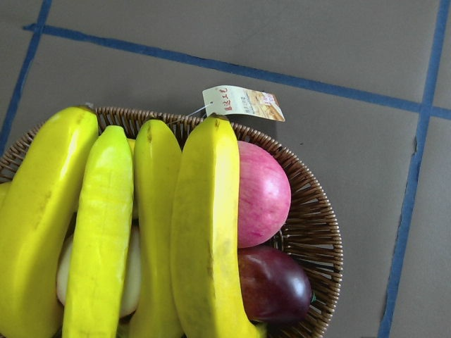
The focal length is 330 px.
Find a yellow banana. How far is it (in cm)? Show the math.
Location: (103, 216)
Endpoints: (74, 229), (129, 236)
Size in pixels = sqrt((129 - 74)**2 + (236 - 229)**2) = 55 px
Real size ~ 3.3 cm
Depth = focal length * real size / size in pixels = 330 * 3.3 / 55 = 19.8 cm
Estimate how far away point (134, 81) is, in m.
0.33
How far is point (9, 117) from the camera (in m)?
0.33
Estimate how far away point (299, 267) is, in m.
0.26
